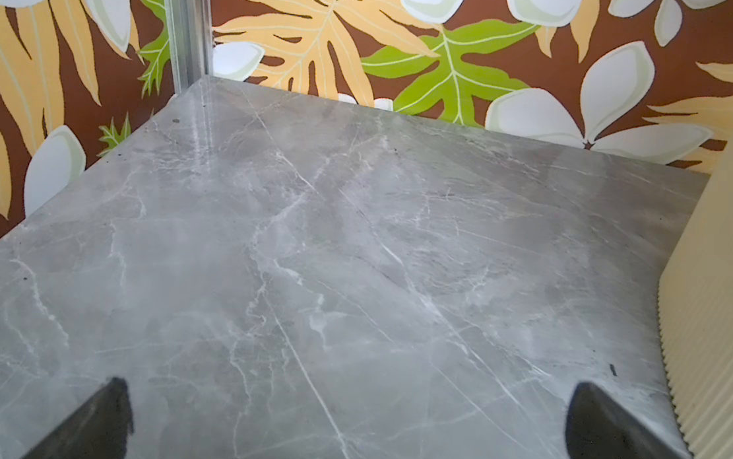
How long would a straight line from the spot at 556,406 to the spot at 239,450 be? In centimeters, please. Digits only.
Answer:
16.6
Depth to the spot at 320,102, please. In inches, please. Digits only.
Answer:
19.1
